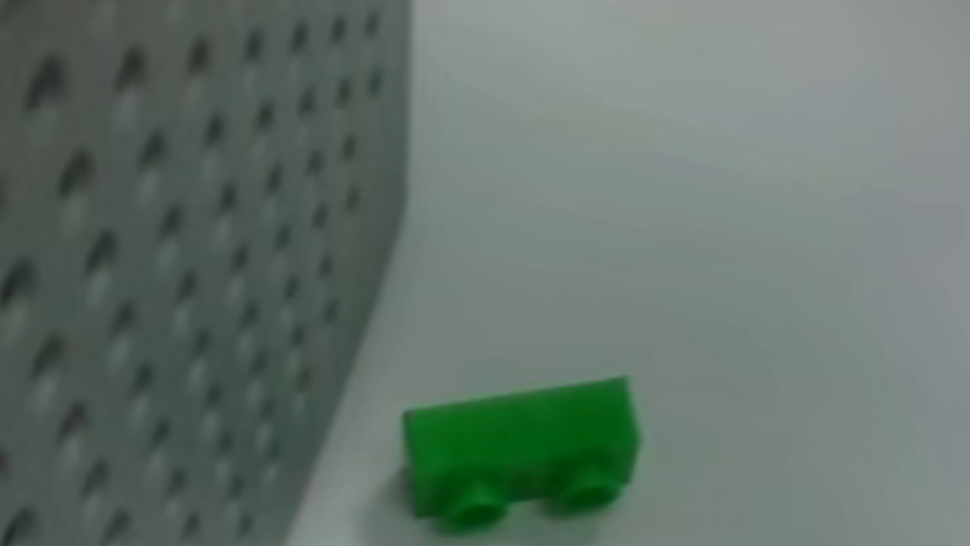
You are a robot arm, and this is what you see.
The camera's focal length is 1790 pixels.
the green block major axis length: 31 millimetres
